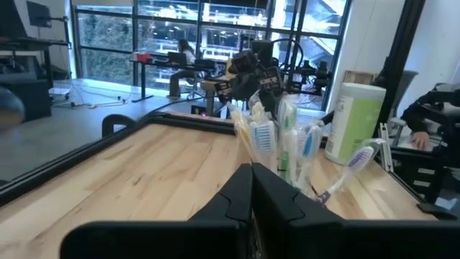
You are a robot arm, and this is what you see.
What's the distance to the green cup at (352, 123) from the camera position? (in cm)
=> 57.2 centimeters
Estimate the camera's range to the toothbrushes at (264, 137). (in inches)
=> 8.9 inches
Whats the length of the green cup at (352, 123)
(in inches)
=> 8.2 inches
